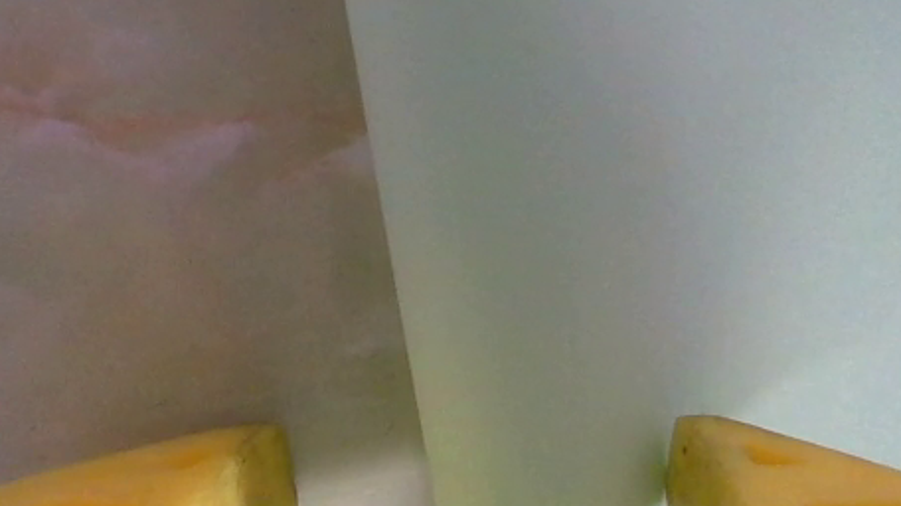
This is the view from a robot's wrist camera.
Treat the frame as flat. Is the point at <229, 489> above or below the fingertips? Below.
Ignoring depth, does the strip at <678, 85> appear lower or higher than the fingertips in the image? Higher.
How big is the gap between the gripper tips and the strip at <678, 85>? Approx. 0.05 metres.
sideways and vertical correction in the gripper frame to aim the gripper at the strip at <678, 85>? Right by 0.02 metres, up by 0.04 metres.
